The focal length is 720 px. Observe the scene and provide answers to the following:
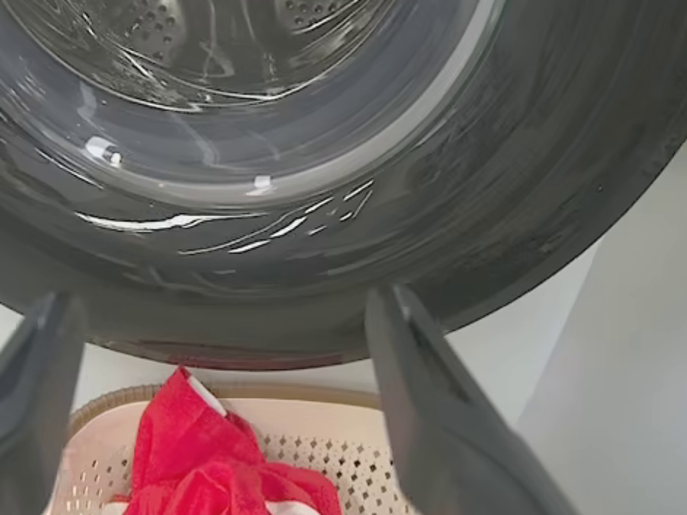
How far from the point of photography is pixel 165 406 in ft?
1.756

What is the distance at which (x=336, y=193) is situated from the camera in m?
0.456

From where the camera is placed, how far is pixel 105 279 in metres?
0.455

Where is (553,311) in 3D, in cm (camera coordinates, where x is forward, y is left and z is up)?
(60.5, -17.0, -4.4)

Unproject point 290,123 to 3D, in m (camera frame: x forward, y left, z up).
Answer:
(0.475, 0.034, 0.090)

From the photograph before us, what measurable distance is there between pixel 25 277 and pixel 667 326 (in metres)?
0.831

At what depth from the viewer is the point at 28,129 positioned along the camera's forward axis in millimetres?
419

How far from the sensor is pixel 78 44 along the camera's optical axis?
0.435 m

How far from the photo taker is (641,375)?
0.892 meters

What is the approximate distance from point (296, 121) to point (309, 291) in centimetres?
11.4

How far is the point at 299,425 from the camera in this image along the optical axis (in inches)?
22.92

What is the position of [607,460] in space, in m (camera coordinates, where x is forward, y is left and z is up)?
(0.773, -0.271, -0.209)

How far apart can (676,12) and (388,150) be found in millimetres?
173

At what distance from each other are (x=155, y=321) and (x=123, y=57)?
0.174 m

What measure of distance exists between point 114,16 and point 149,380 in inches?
11.19

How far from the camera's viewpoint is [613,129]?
36.3 cm

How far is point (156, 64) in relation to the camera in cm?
45.1

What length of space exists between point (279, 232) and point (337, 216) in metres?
0.039
